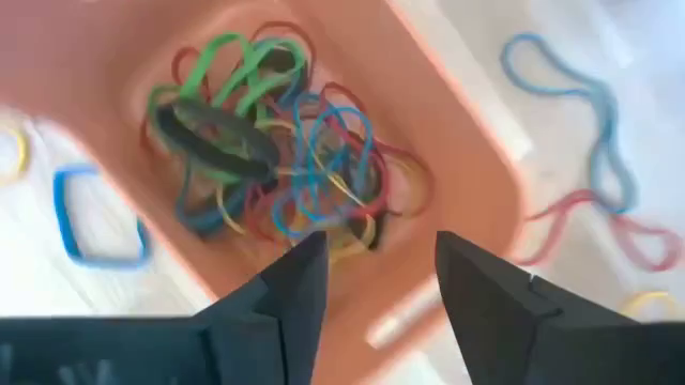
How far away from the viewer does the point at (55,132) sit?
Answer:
20 cm
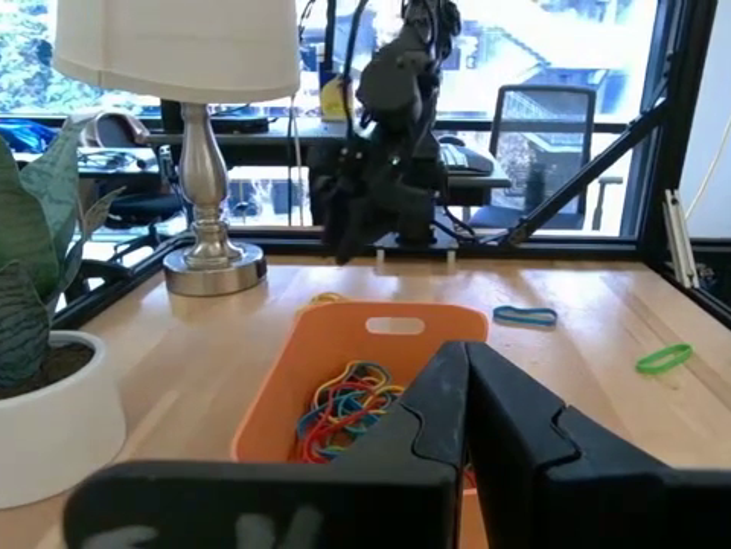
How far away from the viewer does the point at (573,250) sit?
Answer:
73 cm
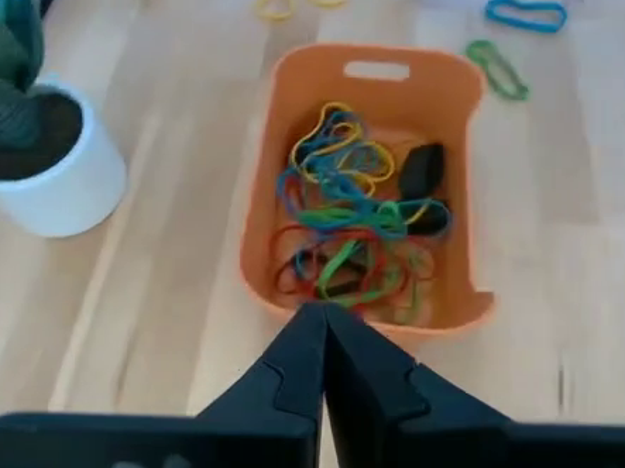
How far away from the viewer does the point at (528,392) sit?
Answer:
30 cm
